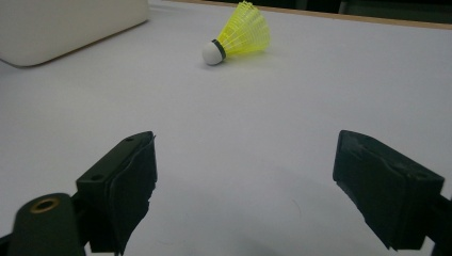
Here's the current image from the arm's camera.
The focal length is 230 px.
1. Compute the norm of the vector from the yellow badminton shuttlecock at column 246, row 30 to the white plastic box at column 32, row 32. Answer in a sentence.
The direct distance between the yellow badminton shuttlecock at column 246, row 30 and the white plastic box at column 32, row 32 works out to 27.2 centimetres.
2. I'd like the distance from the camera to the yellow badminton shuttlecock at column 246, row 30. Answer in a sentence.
The distance from the camera to the yellow badminton shuttlecock at column 246, row 30 is 27.9 centimetres.
